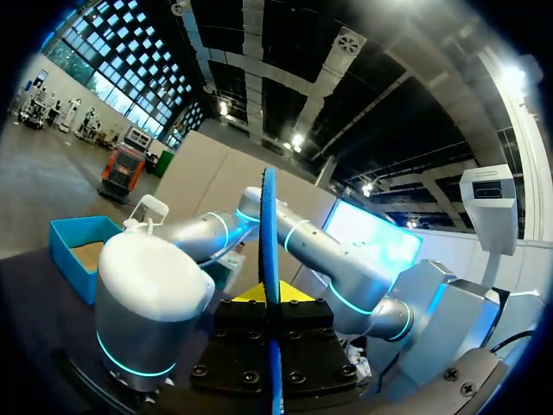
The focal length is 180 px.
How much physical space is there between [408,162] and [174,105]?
31.856ft

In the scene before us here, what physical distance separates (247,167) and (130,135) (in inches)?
98.93

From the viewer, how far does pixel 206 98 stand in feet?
23.08

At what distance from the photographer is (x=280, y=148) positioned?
7373 mm

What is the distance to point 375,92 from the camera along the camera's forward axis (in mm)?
3364

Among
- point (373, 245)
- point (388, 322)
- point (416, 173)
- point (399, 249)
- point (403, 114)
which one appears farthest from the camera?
point (416, 173)

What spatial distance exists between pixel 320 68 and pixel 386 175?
448.6 centimetres

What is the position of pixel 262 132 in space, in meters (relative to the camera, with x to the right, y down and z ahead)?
(-0.550, -3.420, 7.365)

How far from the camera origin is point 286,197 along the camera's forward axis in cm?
223.5

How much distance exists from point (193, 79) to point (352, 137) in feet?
23.32

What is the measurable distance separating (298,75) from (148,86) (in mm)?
6064

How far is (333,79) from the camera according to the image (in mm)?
3545

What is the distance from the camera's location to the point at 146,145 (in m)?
2.77

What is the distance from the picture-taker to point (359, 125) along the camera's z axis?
15.589 ft

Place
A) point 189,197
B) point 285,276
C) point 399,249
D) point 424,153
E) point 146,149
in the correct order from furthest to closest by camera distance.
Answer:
point 424,153
point 146,149
point 189,197
point 285,276
point 399,249

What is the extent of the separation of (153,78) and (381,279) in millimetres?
8910

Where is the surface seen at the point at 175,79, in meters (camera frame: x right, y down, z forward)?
(-4.394, -5.886, 5.593)

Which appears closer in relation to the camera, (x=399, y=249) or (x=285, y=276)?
(x=399, y=249)

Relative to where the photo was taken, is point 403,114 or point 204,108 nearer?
point 403,114

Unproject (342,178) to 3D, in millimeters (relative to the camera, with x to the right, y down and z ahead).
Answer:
(2894, -1429, 7365)

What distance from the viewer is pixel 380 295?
29.7cm

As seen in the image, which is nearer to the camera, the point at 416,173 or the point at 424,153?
the point at 424,153

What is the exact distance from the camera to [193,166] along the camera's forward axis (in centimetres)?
236.9
